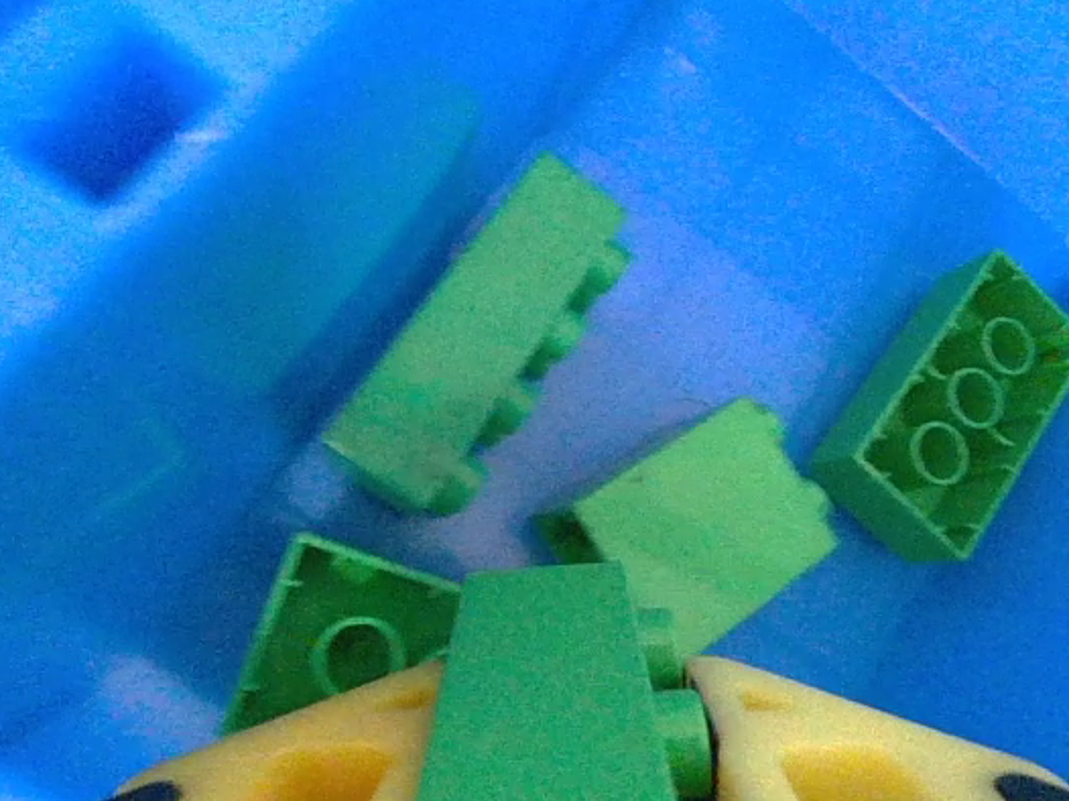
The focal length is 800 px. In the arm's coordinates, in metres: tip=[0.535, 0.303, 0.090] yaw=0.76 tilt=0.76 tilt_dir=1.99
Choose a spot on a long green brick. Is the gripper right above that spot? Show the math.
Long green brick: pixel (551, 781)
Spot straight below the gripper: (584, 698)
Error right in the picture ≈ -0.015 m
Error up in the picture ≈ -0.001 m
Picture right, in the arm's axes = (cos(yaw), sin(yaw)) = (cos(0.76), sin(0.76)) = (0.725, 0.689)
Picture up, in the arm's axes = (-sin(yaw), cos(yaw)) = (-0.689, 0.725)
Move = error right * picture right + error up * picture up = -0.015 * (0.725, 0.689) + (-0.001) * (-0.689, 0.725) = (-0.010, -0.011) m
Goal = tip + move = (0.535, 0.303) + (-0.010, -0.011) = (0.525, 0.292) m
Length of the move = sqrt((-0.010)^2 + (-0.011)^2) = 0.015 m
Lined up (within 0.02 m)? 0.015 < 0.02, so yes
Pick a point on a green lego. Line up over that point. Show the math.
Green lego: pixel (935, 436)
Spot straight below the gripper: (584, 698)
Error right in the picture ≈ 0.089 m
Error up in the picture ≈ 0.043 m
Picture right, in the arm's axes = (cos(yaw), sin(yaw)) = (cos(0.76), sin(0.76)) = (0.725, 0.689)
Picture up, in the arm's axes = (-sin(yaw), cos(yaw)) = (-0.689, 0.725)
Move = error right * picture right + error up * picture up = 0.089 * (0.725, 0.689) + 0.043 * (-0.689, 0.725) = (0.035, 0.092) m
Goal = tip + move = (0.535, 0.303) + (0.035, 0.092) = (0.570, 0.395) m
Length of the move = sqrt(0.035^2 + 0.092^2) = 0.098 m
Lined up before the move (within 0.02 m)? 0.098 >= 0.02, so no
